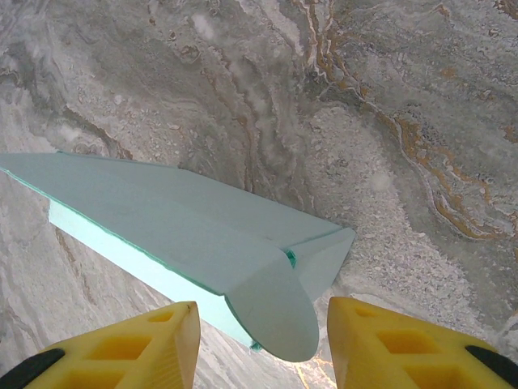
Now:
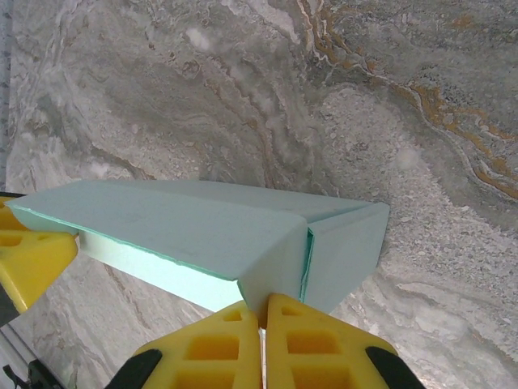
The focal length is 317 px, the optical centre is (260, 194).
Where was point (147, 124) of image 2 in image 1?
[133, 98]
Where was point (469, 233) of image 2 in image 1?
[421, 257]
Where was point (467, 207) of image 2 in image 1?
[423, 234]
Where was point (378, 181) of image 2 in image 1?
[351, 197]
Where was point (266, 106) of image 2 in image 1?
[259, 107]
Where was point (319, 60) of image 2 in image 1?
[317, 75]
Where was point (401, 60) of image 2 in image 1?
[391, 93]
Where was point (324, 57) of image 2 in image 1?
[323, 73]
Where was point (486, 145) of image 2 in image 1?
[449, 183]
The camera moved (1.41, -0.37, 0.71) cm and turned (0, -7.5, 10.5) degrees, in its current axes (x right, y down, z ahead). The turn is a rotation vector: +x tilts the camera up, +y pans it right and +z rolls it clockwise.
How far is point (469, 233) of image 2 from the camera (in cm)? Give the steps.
Same point in image 1: (421, 257)
Lens distortion: small
With the camera's turn undone = (421, 257) rotated by (0, 7.5, -10.5) degrees = (487, 225)
Shift in x = 487 - 469 = 18 px
Pixels from centre = 487 - 260 = 227 px
Depth = (focal length × move right - pixels from centre × move ahead) / shift = (317 × 1.41 - 227 × 0.71) / 18 = (446.97 - 161.17) / 18 = 285.8 / 18 = 15.9 cm
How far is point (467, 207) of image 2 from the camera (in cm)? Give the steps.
Same point in image 1: (423, 234)
Lens distortion: small
With the camera's turn undone = (423, 234) rotated by (0, 7.5, -10.5) degrees = (485, 200)
Shift in x = 485 - 467 = 18 px
Pixels from centre = 485 - 260 = 225 px
Depth = (focal length × move right - pixels from centre × move ahead) / shift = (317 × 1.41 - 225 × 0.71) / 18 = (446.97 - 159.75) / 18 = 287.22 / 18 = 16.0 cm
